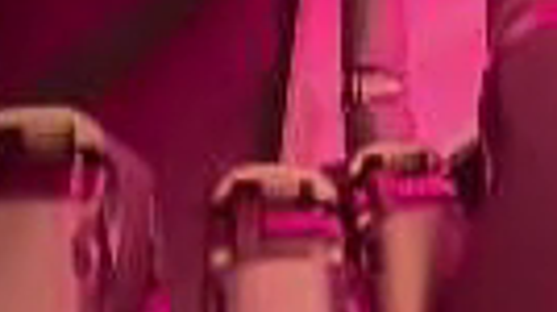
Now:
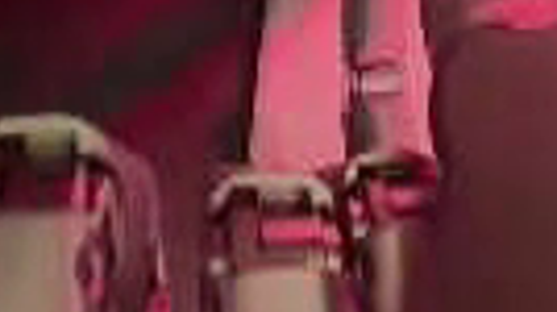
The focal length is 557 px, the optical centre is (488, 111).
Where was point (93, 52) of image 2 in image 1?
[152, 38]
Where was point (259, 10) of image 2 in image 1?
out of view
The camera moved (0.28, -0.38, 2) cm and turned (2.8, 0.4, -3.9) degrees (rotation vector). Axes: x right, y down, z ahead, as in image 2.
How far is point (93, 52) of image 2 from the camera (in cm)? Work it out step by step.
Match in image 1: (152, 38)
Lens distortion: too large to triangulate
Depth ≈ 10.4 cm
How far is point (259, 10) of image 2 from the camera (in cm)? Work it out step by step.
Match in image 1: out of view, so can't triangulate
Depth ≈ 13.1 cm
